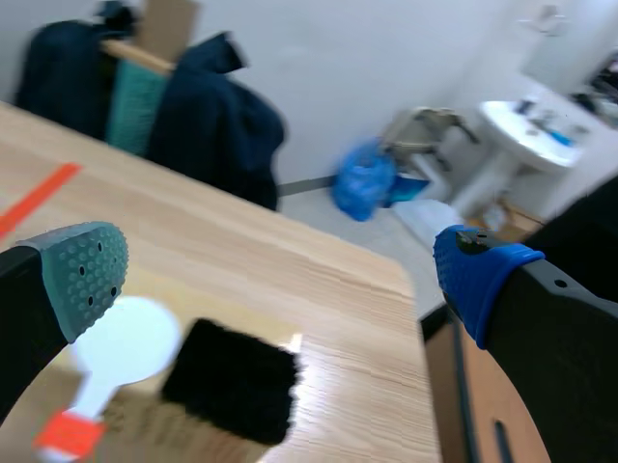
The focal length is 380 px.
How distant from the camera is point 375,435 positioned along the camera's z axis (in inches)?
16.16

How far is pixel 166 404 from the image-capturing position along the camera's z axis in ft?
0.846

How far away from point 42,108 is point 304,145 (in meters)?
1.208

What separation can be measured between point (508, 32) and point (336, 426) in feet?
7.548

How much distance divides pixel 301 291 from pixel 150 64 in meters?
0.404

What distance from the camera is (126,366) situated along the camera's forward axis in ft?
0.857

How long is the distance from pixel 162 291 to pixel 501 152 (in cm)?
213.9

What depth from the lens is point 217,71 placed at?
0.624 metres

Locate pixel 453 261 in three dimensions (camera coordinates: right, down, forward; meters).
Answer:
(0.039, 0.009, 0.107)

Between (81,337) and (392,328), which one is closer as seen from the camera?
(81,337)

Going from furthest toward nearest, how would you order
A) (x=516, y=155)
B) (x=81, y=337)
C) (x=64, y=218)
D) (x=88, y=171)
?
1. (x=516, y=155)
2. (x=88, y=171)
3. (x=64, y=218)
4. (x=81, y=337)

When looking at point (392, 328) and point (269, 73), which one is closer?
point (392, 328)

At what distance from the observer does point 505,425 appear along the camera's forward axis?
0.502m

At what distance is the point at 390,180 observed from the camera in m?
2.007

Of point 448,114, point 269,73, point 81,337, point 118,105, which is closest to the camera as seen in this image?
point 81,337

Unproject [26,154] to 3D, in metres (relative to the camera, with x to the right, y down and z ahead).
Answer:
(-0.372, -0.096, 0.480)

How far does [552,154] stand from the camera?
186.5 centimetres

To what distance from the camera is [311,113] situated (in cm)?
157.4

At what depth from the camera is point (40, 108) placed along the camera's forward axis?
0.570 m

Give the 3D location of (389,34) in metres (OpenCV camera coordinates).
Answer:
(0.299, -0.782, 1.500)

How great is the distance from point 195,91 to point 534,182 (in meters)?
2.111

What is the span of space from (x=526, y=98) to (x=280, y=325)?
2.279 m

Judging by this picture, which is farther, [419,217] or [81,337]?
[419,217]
